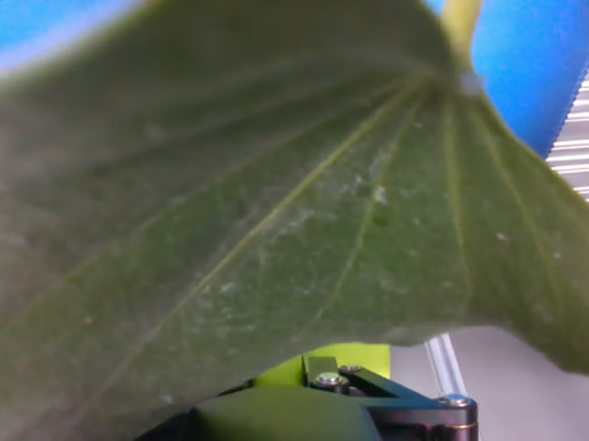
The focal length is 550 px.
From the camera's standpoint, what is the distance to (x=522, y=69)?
0.512 m

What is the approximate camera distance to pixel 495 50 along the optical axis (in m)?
0.493

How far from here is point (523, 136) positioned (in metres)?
0.581

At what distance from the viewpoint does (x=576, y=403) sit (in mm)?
917

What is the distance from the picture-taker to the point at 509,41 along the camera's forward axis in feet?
1.595

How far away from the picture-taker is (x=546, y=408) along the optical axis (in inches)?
35.79

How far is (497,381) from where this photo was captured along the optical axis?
0.928 meters

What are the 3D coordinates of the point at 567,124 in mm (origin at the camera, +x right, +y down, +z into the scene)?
(281, -99, 577)

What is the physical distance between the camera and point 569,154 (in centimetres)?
61.6

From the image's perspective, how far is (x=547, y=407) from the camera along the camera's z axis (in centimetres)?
91.0
